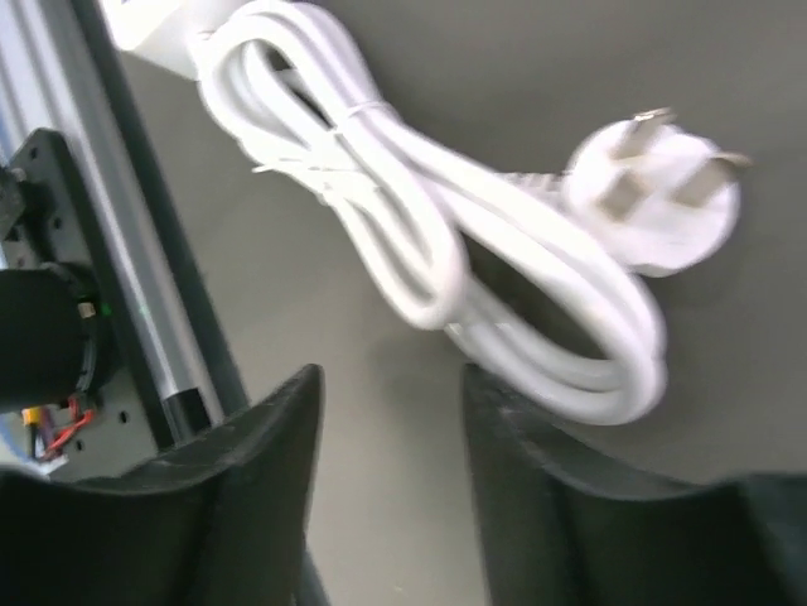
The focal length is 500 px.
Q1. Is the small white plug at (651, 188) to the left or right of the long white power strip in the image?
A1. right

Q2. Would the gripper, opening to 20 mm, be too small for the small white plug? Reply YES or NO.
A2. YES

